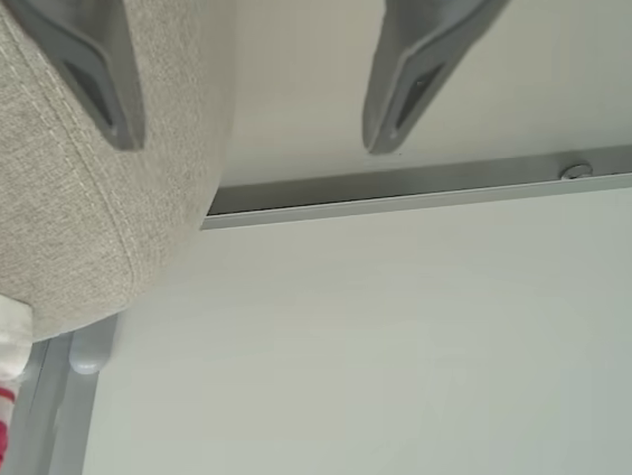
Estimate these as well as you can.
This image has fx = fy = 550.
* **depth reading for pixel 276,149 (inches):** 25
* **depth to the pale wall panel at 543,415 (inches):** 19
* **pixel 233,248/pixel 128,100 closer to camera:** pixel 128,100
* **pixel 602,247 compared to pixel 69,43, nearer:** pixel 69,43
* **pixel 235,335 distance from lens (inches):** 21
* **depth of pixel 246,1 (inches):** 19
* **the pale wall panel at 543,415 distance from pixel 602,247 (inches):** 8
